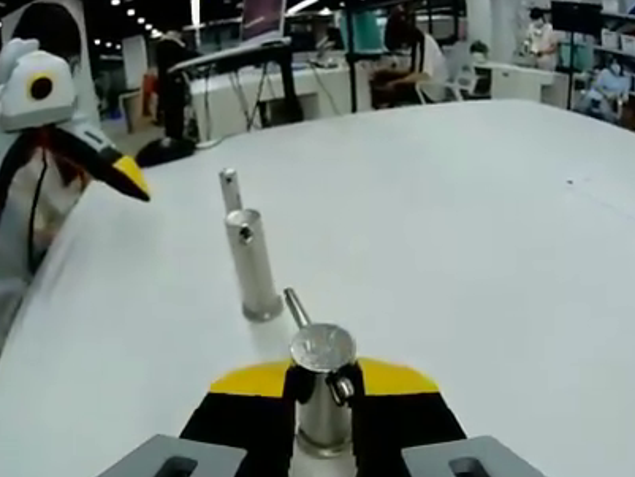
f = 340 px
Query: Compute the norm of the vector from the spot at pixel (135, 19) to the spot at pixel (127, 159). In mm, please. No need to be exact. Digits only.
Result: 6077
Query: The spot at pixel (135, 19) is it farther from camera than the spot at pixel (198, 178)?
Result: Yes
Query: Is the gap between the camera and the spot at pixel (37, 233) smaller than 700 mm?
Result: Yes
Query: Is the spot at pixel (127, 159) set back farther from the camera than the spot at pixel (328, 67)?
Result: No
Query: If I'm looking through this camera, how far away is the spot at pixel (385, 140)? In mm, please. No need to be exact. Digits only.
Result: 496
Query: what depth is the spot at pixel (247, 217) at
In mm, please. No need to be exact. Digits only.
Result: 167
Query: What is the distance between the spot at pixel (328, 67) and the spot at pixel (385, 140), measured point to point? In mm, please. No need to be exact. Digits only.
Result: 1867
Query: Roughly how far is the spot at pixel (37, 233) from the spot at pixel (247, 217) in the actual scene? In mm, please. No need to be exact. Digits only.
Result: 330
